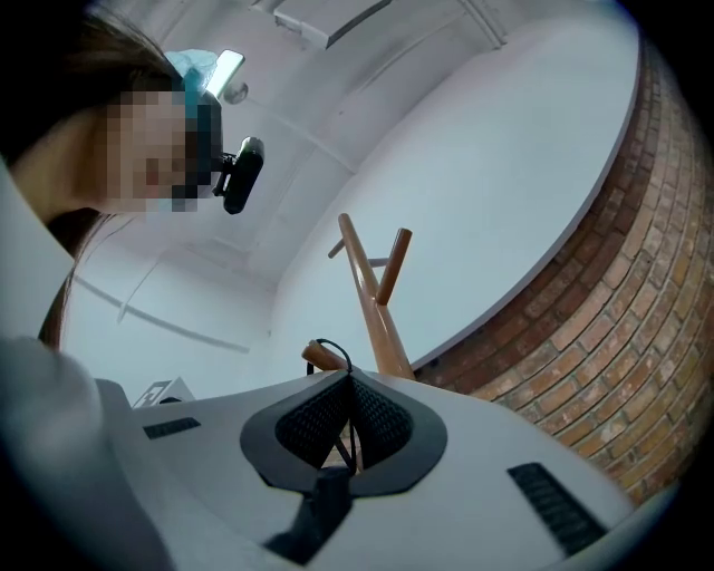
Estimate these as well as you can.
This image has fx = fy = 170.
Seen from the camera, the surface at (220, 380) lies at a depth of 106.7 centimetres.
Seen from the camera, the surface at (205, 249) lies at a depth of 167.4 centimetres.
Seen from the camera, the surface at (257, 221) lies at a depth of 165.7 centimetres.
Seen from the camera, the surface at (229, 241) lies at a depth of 171.0 centimetres.
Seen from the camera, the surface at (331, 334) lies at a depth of 86.1 centimetres.
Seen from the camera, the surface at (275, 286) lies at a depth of 220.1 centimetres.
